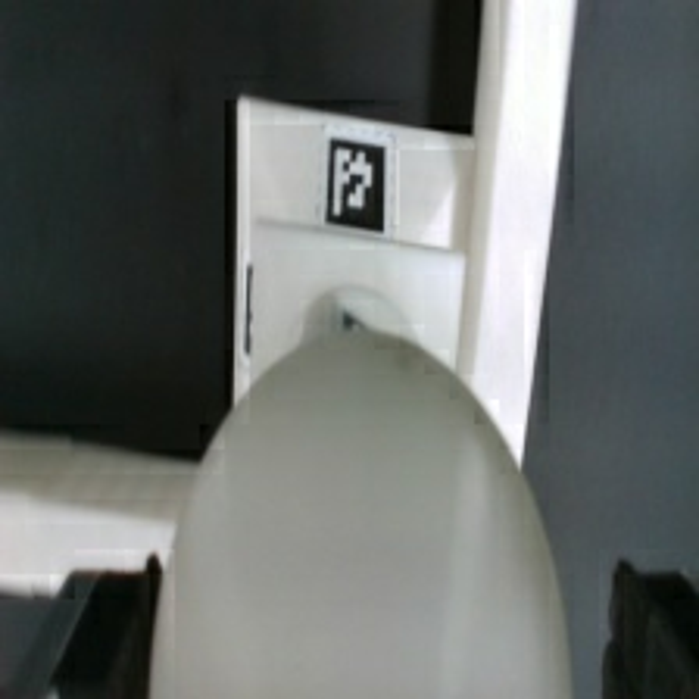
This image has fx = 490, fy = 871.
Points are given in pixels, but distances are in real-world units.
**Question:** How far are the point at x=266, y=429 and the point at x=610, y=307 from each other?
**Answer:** 17.1 cm

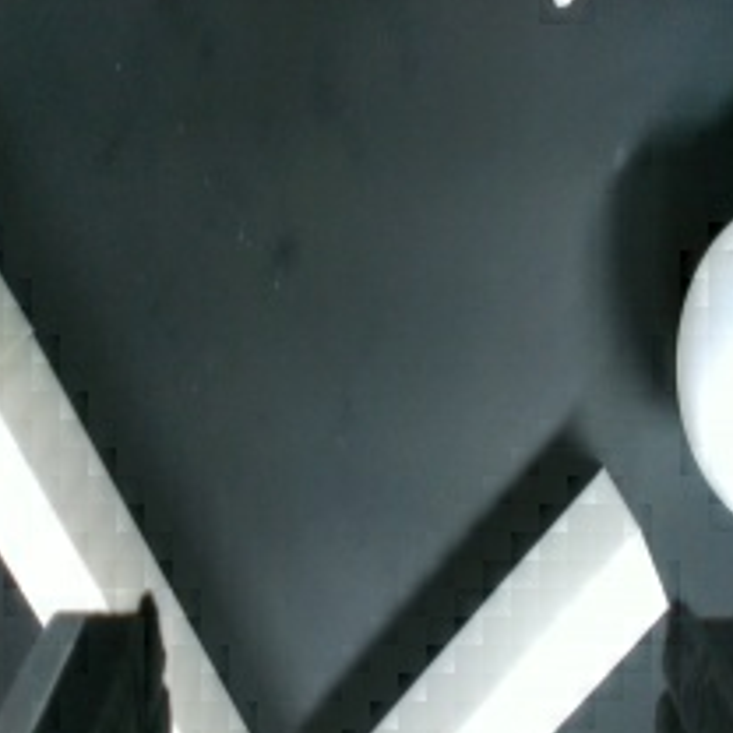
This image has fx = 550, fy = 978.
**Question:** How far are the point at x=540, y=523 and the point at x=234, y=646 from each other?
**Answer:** 12.5 cm

